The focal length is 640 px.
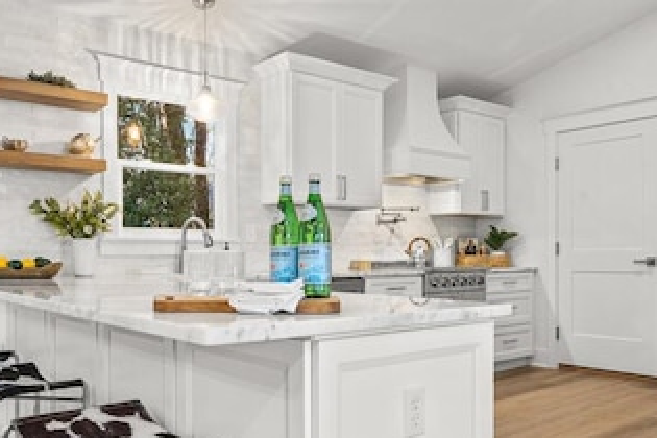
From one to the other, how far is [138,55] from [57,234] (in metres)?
1.34

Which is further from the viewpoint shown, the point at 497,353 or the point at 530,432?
the point at 497,353

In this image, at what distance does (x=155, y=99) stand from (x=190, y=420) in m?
3.18

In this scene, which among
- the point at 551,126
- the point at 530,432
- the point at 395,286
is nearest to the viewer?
the point at 530,432

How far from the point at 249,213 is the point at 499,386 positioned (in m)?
2.42

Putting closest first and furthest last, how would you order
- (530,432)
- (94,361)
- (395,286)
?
(94,361) < (530,432) < (395,286)

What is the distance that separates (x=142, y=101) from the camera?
4349 mm

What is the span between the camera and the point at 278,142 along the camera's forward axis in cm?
475

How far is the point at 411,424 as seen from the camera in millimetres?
1482

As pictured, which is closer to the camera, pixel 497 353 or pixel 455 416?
pixel 455 416

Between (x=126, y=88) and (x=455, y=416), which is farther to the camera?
(x=126, y=88)

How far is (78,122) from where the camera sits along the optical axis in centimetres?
393

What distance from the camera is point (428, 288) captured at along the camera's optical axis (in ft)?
17.4

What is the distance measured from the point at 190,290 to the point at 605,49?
5.38 m

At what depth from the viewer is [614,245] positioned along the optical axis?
5.78 meters

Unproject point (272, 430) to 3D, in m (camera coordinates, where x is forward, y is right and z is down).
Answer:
(1.36, -0.13, 0.47)

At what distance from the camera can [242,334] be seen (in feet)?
3.81

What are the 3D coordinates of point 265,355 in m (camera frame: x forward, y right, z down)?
(1.39, -0.14, 0.31)

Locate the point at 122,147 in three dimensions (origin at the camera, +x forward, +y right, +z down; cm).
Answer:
(424, -140, -48)

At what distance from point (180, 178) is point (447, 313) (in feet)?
10.9

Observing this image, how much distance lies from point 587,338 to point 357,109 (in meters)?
2.94

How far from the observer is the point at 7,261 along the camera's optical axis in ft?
10.5

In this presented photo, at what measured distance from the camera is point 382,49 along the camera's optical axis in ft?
17.6
